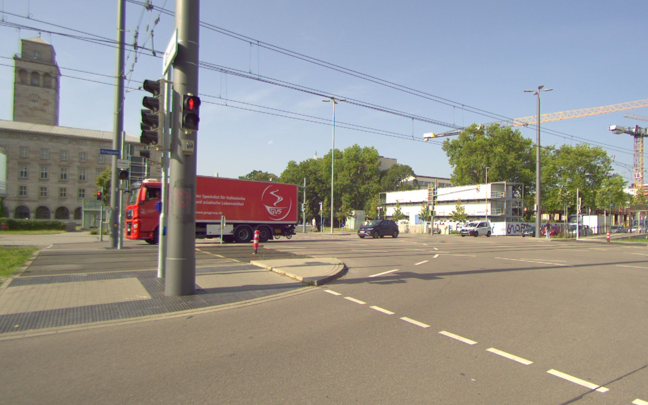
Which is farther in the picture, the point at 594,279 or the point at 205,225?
the point at 205,225

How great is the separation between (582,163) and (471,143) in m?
22.2

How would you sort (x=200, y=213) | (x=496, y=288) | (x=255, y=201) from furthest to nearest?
(x=255, y=201) > (x=200, y=213) > (x=496, y=288)

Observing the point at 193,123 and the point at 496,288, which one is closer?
the point at 193,123

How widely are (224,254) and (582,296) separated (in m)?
10.0

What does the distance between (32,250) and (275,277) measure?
9.87 meters

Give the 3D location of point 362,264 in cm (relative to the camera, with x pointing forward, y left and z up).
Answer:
(1042, -104, -163)

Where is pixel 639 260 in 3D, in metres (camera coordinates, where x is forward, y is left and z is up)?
(12.92, -11.06, -1.95)

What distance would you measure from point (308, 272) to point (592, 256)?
467 inches

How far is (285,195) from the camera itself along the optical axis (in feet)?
82.7

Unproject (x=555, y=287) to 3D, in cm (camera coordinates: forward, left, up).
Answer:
(750, -467, -165)

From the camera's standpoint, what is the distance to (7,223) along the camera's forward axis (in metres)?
38.0

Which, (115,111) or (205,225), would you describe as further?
(205,225)

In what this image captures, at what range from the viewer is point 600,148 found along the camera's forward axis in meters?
76.6

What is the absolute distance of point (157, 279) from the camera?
7.74 m

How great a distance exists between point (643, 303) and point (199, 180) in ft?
65.2

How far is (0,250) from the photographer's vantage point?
12.6 metres

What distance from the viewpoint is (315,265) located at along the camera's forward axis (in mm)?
9188

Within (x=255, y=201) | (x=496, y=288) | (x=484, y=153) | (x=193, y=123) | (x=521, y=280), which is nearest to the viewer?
(x=193, y=123)

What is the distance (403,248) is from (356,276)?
8483mm

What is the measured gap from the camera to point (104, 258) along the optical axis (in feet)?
36.3

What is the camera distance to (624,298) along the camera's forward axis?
6.62 meters

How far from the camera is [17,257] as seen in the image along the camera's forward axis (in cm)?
1029
